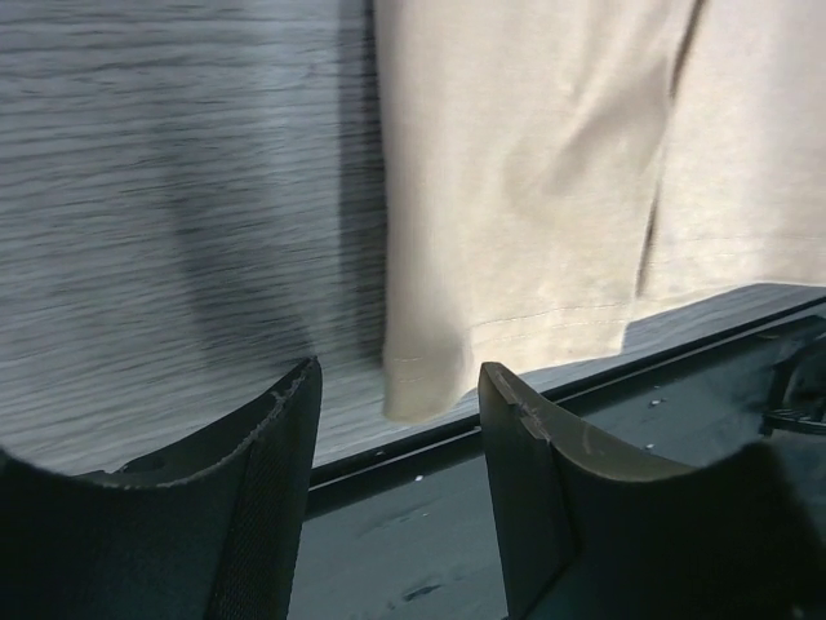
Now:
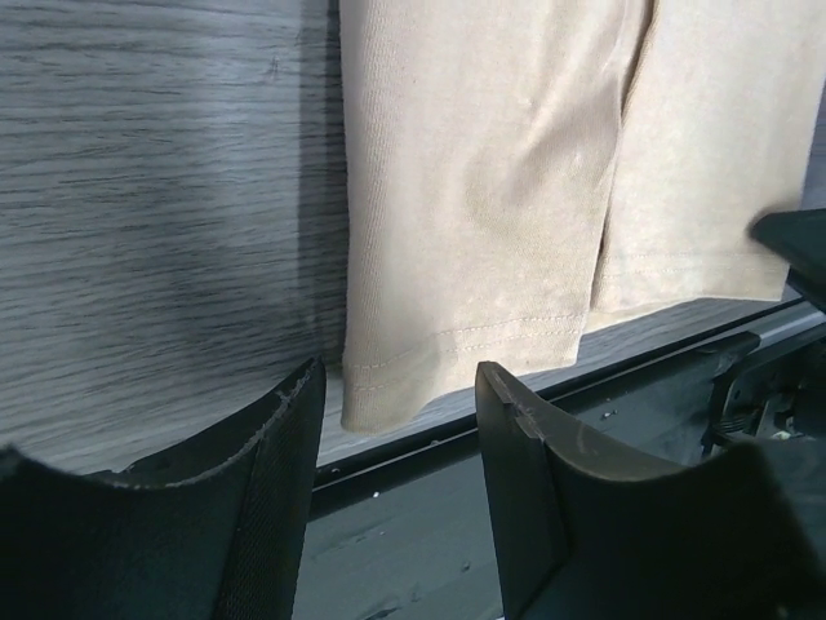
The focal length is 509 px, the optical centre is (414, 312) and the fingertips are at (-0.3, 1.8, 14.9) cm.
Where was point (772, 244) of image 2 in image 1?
out of view
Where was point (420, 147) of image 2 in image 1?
[456, 143]
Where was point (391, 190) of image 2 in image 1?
[426, 187]
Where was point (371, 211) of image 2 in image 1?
[406, 207]
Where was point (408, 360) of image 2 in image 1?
[446, 352]
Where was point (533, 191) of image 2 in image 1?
[576, 180]
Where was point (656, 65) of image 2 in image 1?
[711, 39]
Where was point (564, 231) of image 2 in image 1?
[609, 220]
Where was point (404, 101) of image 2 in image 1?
[439, 98]
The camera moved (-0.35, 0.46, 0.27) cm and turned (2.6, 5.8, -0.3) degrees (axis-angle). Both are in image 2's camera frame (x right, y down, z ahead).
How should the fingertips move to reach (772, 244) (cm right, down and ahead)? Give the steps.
Same point in image 1: out of view, so can't triangulate
Estimated depth ≈ 22.7 cm
Right of the camera ≈ 16.2 cm
Down from the camera ≈ -3.1 cm
Offset = (right, down, depth) - fingertips = (16.2, -3.1, 22.7) - (-0.3, 1.8, 14.9) = (16.5, -4.9, 7.8) cm
Between the fingers? no
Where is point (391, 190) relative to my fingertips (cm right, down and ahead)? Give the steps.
Same point in image 1: (426, 187)
Lens distortion: small
Corrected for the turn = (426, 187) rotated by (-2.6, -5.8, 0.3) degrees = (375, 211)
Shift in y = 211 - 190 = 21 px
Pixels from centre = 211 - 312 = -101 px
Depth = (focal length * move down - pixels from centre * move ahead) / shift = (509 * 0.46 - (-101) * 0.27) / 21 = (234.14 - (-27.27)) / 21 = 261.41 / 21 = 12.4 cm
Right of the camera = (x - centre x) * depth / focal length = (391 - 414) * 12.4 / 509 = -0.6 cm
Down from the camera = (y - centre y) * depth / focal length = (190 - 312) * 12.4 / 509 = -3.0 cm
Offset = (right, down, depth) - fingertips = (-0.6, -3.0, 12.4) - (-0.3, 1.8, 14.9) = (-0.3, -4.8, -2.5) cm
Between the fingers? no
